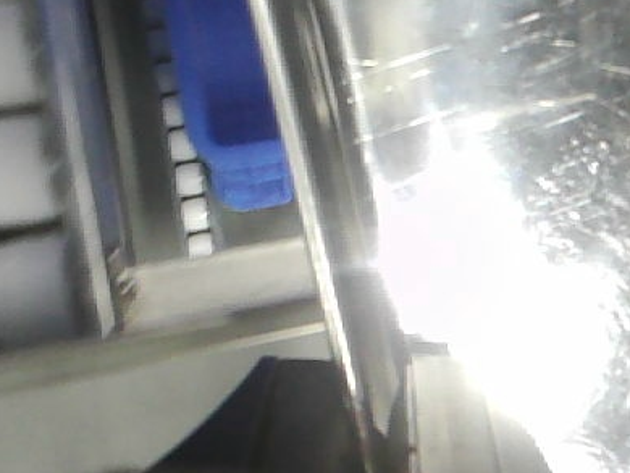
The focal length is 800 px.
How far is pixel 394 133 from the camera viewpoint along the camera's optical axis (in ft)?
0.46

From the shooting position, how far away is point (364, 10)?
0.14 metres

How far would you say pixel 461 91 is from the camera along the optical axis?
0.14m

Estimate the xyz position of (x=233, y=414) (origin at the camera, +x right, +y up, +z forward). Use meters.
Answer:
(-0.010, -0.022, 0.100)

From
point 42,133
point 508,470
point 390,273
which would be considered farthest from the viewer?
point 42,133

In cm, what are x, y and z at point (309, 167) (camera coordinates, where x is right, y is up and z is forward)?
(-0.1, 1.1, 12.1)

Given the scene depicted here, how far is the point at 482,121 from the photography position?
5.74 inches

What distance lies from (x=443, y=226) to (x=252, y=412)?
2.27 inches

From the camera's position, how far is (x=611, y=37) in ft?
0.49

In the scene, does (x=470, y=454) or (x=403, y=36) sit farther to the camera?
(x=403, y=36)

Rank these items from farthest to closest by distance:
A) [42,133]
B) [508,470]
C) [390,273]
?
[42,133] → [390,273] → [508,470]

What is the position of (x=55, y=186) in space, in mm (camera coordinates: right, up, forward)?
(-76, 15, 241)

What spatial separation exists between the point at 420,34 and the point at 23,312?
0.524ft

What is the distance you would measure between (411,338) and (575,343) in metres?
0.04

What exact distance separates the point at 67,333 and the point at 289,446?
170 millimetres

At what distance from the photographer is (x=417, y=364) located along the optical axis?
4.38 inches

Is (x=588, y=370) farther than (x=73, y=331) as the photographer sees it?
No

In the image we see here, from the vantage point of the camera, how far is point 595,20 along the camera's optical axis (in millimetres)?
150

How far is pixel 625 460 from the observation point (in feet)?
0.50

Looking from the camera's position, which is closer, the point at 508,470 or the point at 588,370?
the point at 508,470

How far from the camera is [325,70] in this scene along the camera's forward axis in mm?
133

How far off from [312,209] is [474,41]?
0.166ft

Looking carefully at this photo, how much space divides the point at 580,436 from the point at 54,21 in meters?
0.19
